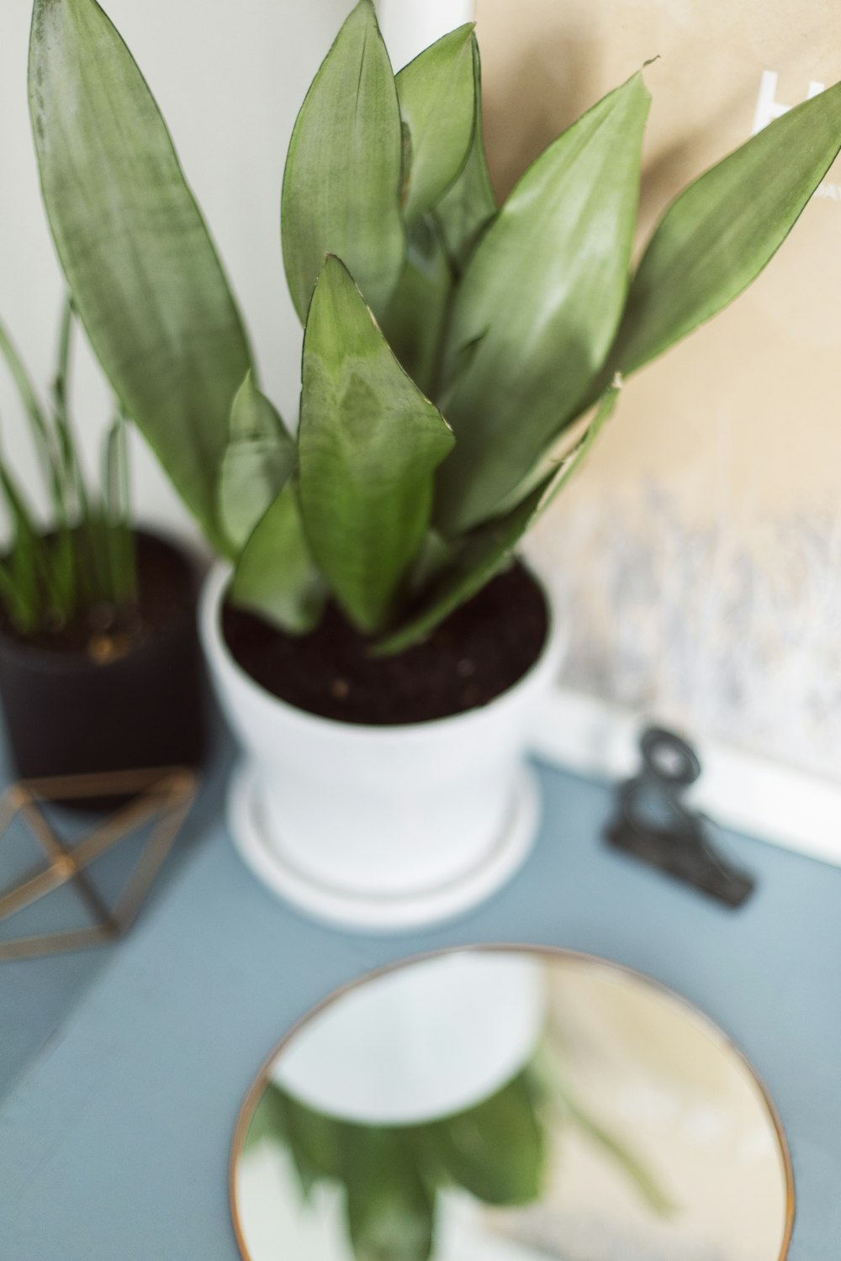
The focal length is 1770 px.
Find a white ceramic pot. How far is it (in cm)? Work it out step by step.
Position in the image: (380, 796)
Endpoints: (246, 766), (533, 834)
Size in pixels = sqrt((533 - 246)^2 + (834 - 766)^2) = 295 px
Actual size: about 12.3 cm
Depth = focal length * actual size / size in pixels = 1770 * 12.3 / 295 = 73.8 cm
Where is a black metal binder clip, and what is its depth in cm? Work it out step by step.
Position in the image: (674, 821)
Endpoints: (639, 741), (727, 905)
Size in pixels = sqrt((727 - 639)^2 + (905 - 741)^2) = 186 px
Actual size: about 8.2 cm
Depth = focal length * actual size / size in pixels = 1770 * 8.2 / 186 = 78.0 cm
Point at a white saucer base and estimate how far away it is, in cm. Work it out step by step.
Position in the image: (380, 904)
Endpoints: (246, 864), (515, 869)
Size in pixels = sqrt((515 - 246)^2 + (869 - 864)^2) = 269 px
Actual size: about 11.7 cm
Depth = focal length * actual size / size in pixels = 1770 * 11.7 / 269 = 77.0 cm
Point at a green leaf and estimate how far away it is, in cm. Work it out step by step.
Position in the image: (538, 304)
Endpoints: (455, 531), (633, 77)
Size in pixels = sqrt((633 - 455)^2 + (531 - 77)^2) = 488 px
Actual size: about 17.6 cm
Depth = focal length * actual size / size in pixels = 1770 * 17.6 / 488 = 63.8 cm
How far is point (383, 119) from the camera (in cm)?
57.7
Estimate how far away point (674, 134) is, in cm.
65.8
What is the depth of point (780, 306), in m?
0.673
